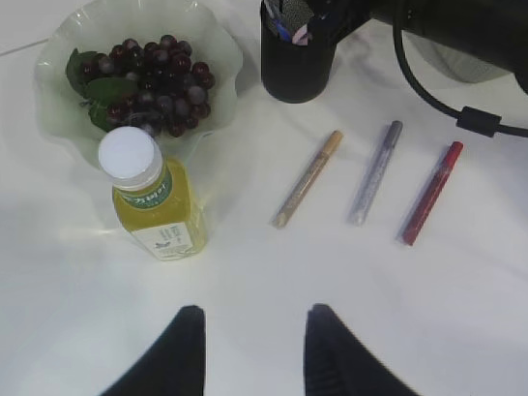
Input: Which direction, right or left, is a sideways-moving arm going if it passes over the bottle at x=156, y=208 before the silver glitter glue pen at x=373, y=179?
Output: Right.
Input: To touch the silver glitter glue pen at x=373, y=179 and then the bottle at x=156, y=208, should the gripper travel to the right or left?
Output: Left.
